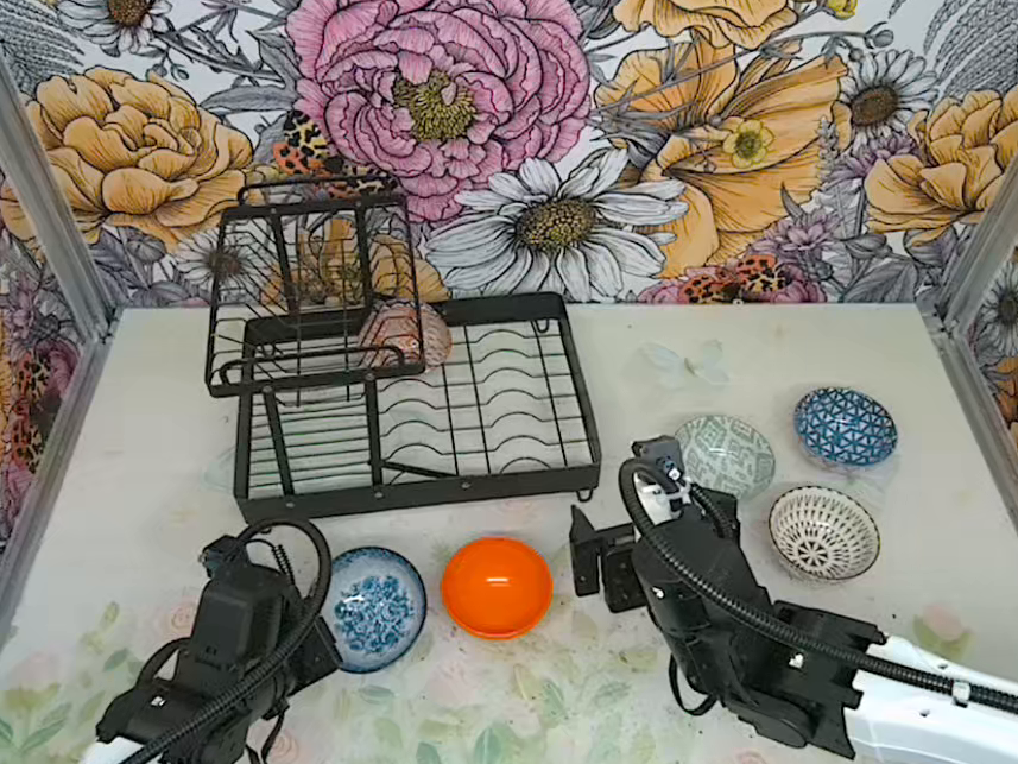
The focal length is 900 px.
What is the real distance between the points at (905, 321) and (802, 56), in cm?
43.7
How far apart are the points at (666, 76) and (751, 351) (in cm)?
39.2
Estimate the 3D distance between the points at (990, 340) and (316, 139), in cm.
91.8
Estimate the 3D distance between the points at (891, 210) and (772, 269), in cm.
16.3
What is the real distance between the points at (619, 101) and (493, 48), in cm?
16.1
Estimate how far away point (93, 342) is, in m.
1.260
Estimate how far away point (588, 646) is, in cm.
92.7
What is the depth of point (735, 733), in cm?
87.5
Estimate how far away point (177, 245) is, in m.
1.185
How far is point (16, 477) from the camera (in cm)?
107.2
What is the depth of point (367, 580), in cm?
89.8
